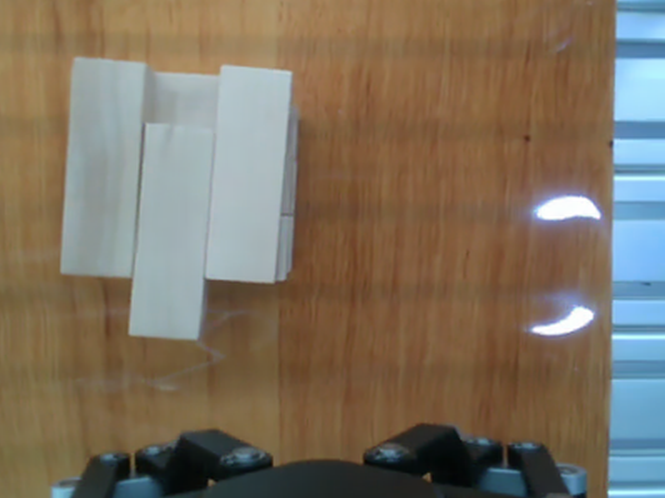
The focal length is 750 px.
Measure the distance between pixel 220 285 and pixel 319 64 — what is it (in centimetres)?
11.7

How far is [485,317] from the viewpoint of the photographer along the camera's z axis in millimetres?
368

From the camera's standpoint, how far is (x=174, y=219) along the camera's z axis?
0.857 feet

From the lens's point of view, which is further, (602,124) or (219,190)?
(602,124)

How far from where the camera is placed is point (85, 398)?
0.367m

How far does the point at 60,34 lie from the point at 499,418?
28.0cm

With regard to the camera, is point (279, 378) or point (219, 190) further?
point (279, 378)

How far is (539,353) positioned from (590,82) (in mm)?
134

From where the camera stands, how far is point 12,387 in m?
0.365

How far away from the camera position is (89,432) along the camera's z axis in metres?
0.368

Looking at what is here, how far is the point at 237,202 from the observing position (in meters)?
0.261

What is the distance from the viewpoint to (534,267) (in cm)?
36.7

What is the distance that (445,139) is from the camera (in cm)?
36.2

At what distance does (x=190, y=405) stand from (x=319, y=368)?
6.5 cm

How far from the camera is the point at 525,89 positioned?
0.361 metres

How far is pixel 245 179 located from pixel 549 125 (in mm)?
172

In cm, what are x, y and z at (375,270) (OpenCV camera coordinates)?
(2.1, 1.1, 36.6)

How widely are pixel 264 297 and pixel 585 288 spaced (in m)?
0.157

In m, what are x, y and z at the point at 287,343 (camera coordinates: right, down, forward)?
(-0.022, 0.046, 0.367)

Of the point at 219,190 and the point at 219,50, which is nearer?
the point at 219,190

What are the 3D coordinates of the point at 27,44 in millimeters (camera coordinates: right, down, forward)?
(-144, -97, 353)
